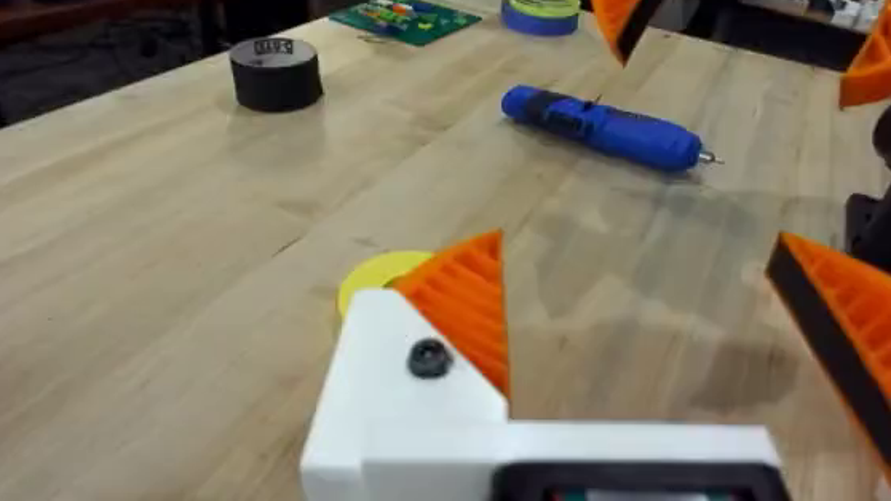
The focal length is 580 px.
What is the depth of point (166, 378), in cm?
32.2
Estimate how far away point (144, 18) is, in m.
2.976
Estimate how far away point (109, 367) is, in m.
0.323
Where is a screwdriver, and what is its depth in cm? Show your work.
Position in the image: (604, 125)
Edge pixels: (504, 96), (711, 160)
Apparent size = √((711 − 504)² + (160 − 96)²) = 217 px
Physical size ≈ 22.1 cm
Distance from the camera = focal length × physical size / apparent size = 580 × 22.1 / 217 = 59.1 cm
